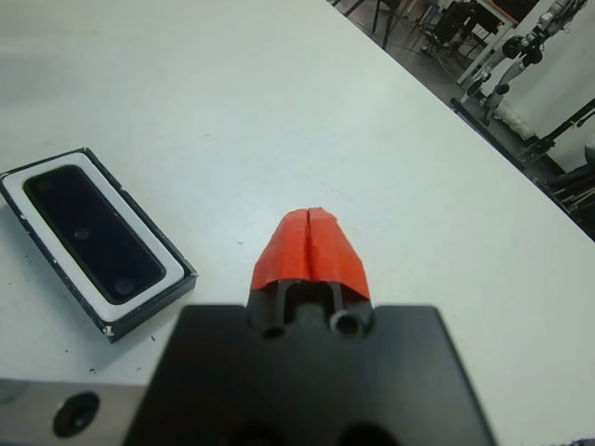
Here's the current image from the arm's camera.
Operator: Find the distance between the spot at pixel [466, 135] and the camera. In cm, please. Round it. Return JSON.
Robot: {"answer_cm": 46}
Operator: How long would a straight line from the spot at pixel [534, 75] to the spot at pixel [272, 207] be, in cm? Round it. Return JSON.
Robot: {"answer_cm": 342}
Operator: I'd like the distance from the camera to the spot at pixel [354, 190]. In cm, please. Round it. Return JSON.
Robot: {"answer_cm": 28}
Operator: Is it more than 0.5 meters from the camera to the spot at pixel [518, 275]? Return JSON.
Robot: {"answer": false}
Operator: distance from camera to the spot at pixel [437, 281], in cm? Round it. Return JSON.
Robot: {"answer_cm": 25}
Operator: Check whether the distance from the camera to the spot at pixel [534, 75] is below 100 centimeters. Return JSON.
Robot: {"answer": false}
